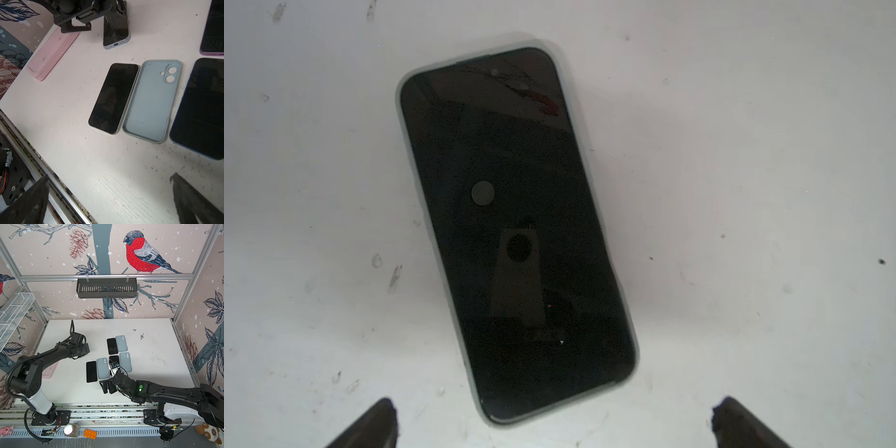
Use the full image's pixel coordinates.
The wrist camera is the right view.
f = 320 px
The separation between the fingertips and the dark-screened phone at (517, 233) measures 6.8 centimetres.
